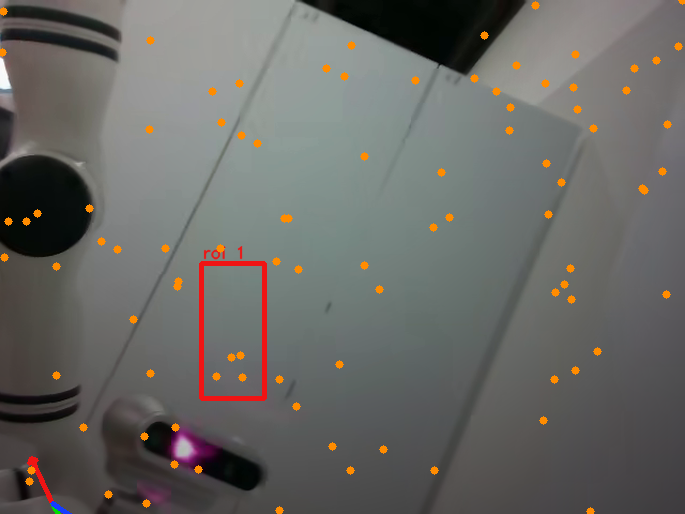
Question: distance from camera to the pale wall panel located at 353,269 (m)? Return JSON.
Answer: {"estimate_m": 1.27}

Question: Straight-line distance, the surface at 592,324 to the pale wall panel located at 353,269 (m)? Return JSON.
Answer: {"estimate_m": 0.49}

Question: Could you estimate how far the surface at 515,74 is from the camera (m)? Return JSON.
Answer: {"estimate_m": 2.11}

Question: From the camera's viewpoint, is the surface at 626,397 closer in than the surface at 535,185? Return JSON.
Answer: {"estimate": true}

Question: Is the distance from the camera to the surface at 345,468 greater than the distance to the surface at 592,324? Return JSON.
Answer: {"estimate": true}

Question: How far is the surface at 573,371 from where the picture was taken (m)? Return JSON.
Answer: {"estimate_m": 0.91}

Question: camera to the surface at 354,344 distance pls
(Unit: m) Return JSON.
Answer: {"estimate_m": 1.25}

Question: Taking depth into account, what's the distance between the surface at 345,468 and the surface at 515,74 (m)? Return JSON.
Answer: {"estimate_m": 1.44}

